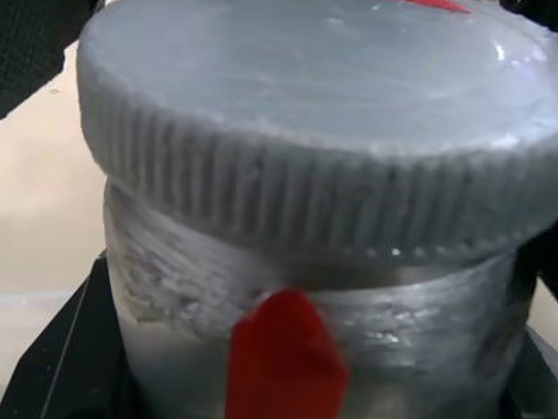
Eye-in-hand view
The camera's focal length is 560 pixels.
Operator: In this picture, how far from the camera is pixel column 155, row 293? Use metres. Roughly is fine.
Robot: 0.05 metres
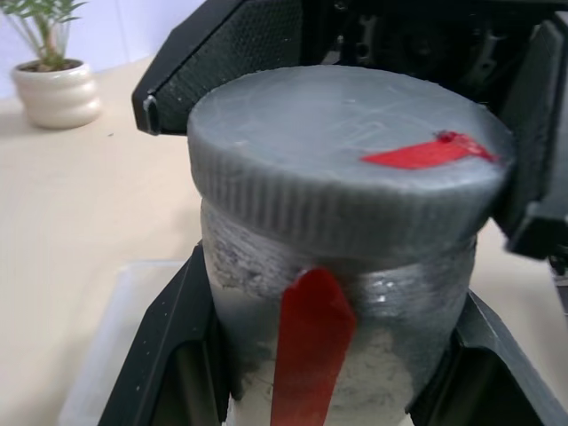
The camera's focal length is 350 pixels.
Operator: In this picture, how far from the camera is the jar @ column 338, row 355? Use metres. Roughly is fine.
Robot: 0.06 metres
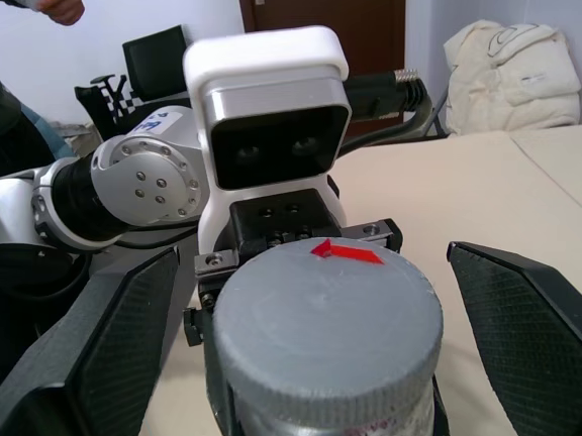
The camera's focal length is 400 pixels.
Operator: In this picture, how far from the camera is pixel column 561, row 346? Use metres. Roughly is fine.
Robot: 0.06 metres
